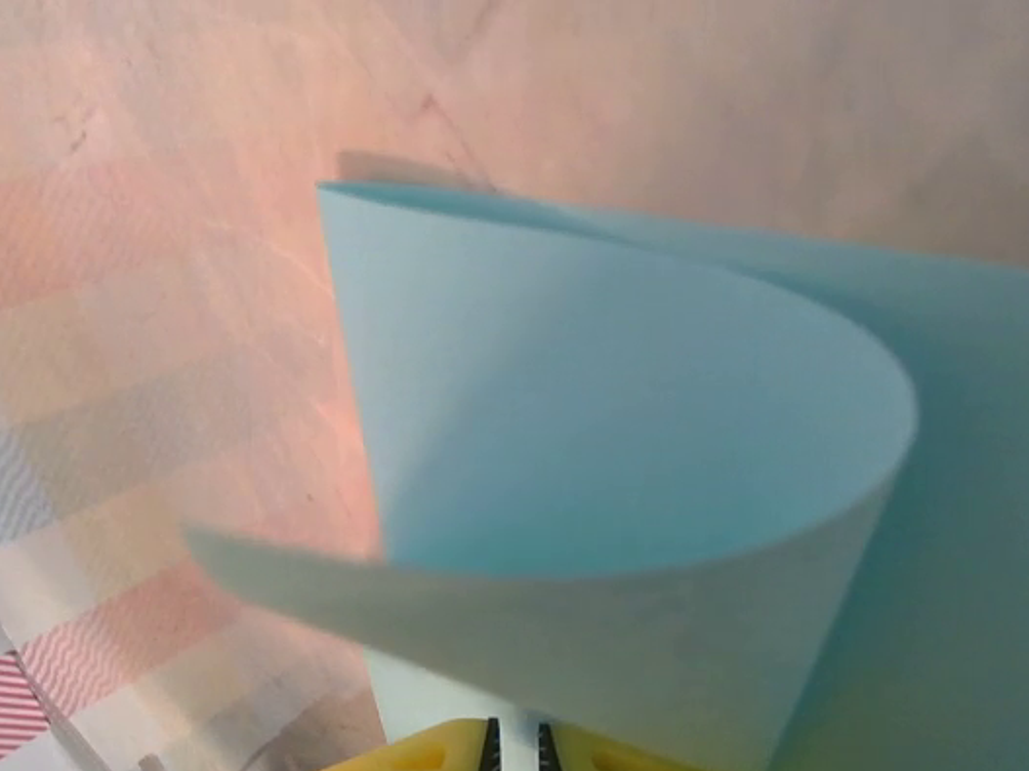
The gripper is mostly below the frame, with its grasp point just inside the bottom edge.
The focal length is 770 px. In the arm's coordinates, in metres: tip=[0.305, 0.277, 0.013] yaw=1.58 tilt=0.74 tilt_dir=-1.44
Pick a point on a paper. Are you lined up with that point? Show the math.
Paper: at (973, 709)
Going straight down, the gripper lands at: (528, 751)
Offset right in the picture ≈ 0.040 m
Offset up in the picture ≈ 0.035 m
Picture right, in the arm's axes = (cos(yaw), sin(yaw)) = (cos(1.58), sin(1.58)) = (-0.009, 1.000)
Picture up, in the arm's axes = (-sin(yaw), cos(yaw)) = (-1.000, -0.009)
Move = offset right × picture right + offset up × picture up = 0.040 × (-0.009, 1.000) + 0.035 × (-1.000, -0.009) = (-0.035, 0.040) m
New position = tip + move = (0.305, 0.277) + (-0.035, 0.040) = (0.270, 0.317) m
Distance to move = √((-0.035)² + 0.040²) = 0.053 m
Lined up (within 0.02 m)? 0.053 ≥ 0.02, so no
